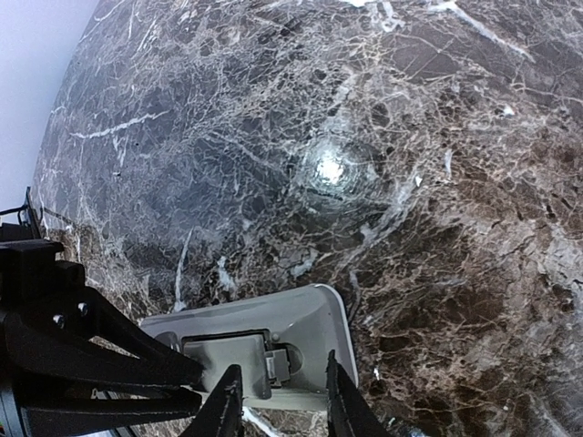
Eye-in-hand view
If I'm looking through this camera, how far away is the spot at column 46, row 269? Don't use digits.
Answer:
Twelve centimetres.
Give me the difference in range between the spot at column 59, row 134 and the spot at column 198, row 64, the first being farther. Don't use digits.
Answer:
Twenty-two centimetres.
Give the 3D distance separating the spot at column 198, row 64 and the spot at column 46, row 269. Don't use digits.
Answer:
Sixteen centimetres.
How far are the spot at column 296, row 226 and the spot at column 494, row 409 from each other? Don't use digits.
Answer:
Eleven centimetres.
